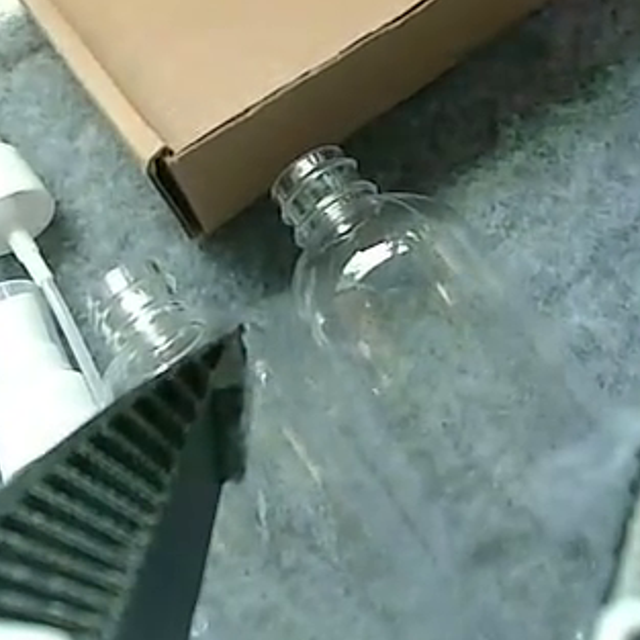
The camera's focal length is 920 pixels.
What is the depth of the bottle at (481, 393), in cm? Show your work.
Physical span: about 4.7 cm
Endpoints: (375, 475), (550, 341)
Span in pixels = sqrt((550 - 375)^2 + (475 - 341)^2) = 220 px
Distance = focal length * physical span / span in pixels = 920 * 4.7 / 220 = 19.7 cm
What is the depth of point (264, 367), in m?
0.202
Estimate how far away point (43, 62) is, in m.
0.240
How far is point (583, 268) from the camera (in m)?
0.200
